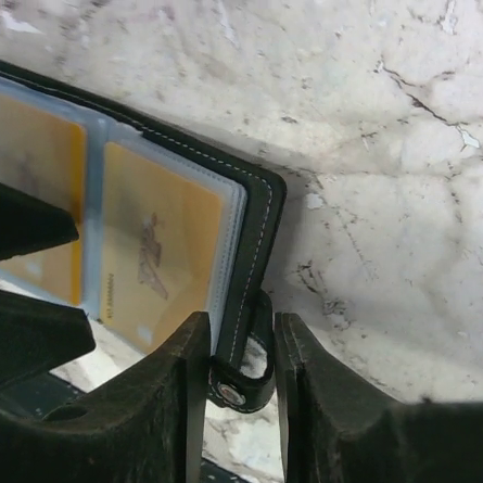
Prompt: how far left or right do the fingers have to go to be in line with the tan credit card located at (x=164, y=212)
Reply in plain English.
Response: I'd say 29 mm left.

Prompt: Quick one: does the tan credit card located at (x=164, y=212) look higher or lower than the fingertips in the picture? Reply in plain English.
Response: In the picture, the tan credit card located at (x=164, y=212) appears higher than the fingertips.

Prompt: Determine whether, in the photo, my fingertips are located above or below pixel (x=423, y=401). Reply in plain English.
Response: The fingertips appear above pixel (x=423, y=401) in the photo.

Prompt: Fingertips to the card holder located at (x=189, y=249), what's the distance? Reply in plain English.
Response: Approximately 38 mm.

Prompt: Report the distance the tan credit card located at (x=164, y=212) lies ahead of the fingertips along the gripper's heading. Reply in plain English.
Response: Still 41 mm.

